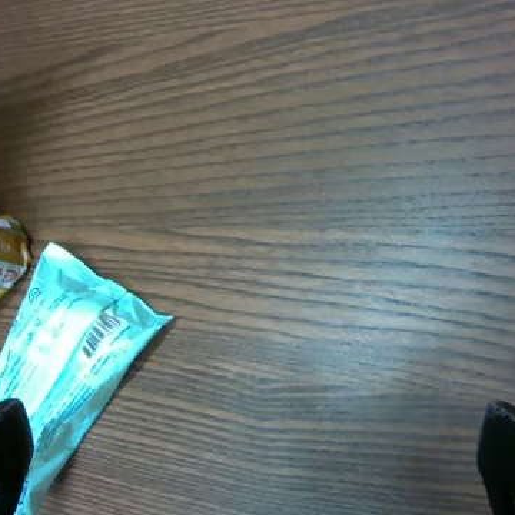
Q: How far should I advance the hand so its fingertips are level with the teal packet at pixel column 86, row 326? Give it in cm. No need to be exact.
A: Approximately 12 centimetres
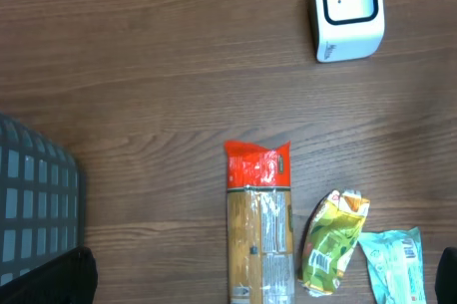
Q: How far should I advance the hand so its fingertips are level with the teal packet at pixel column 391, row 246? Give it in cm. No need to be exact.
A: Approximately 25 centimetres
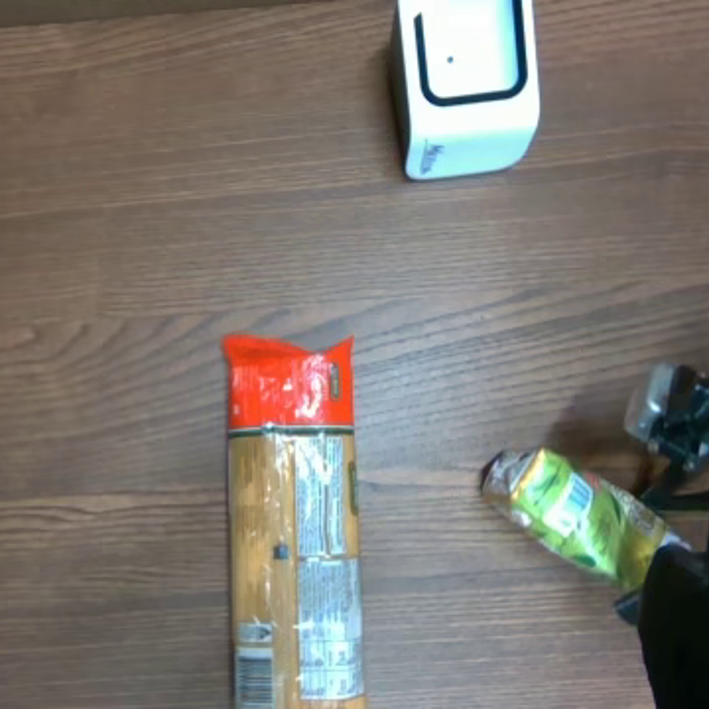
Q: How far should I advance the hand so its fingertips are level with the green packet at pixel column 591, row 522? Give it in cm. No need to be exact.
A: Approximately 23 centimetres
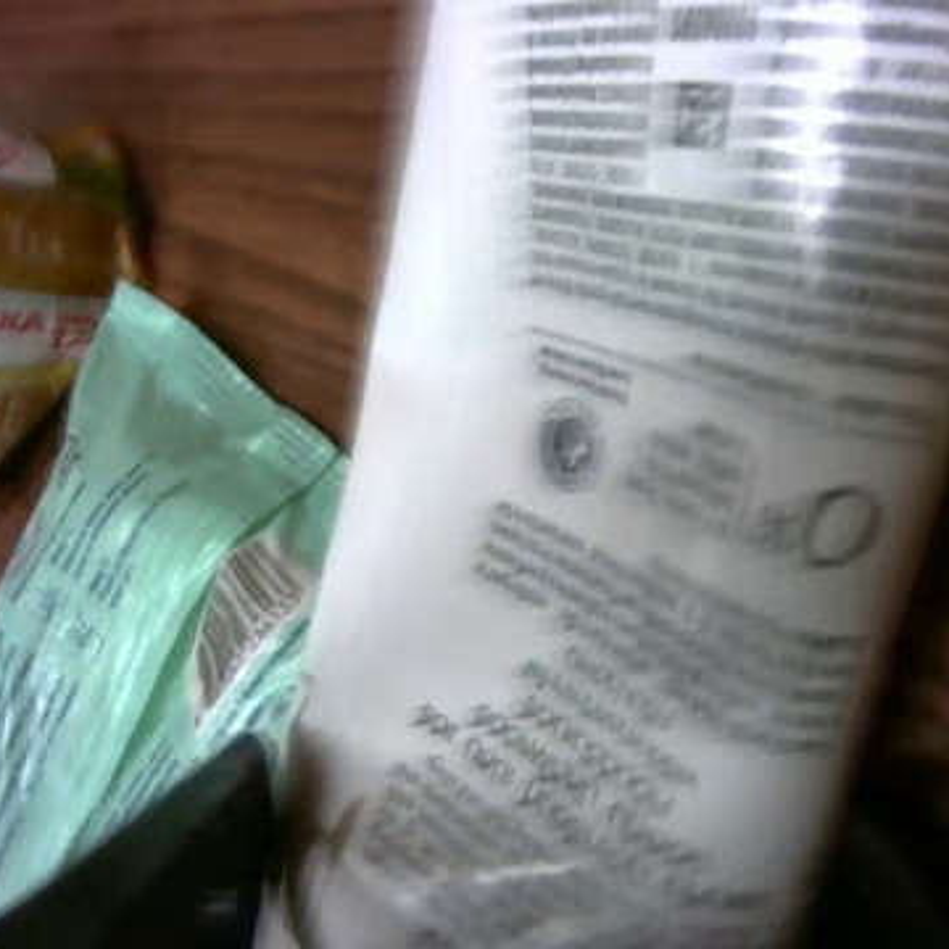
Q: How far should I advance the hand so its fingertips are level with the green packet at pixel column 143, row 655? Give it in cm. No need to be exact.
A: Approximately 4 centimetres
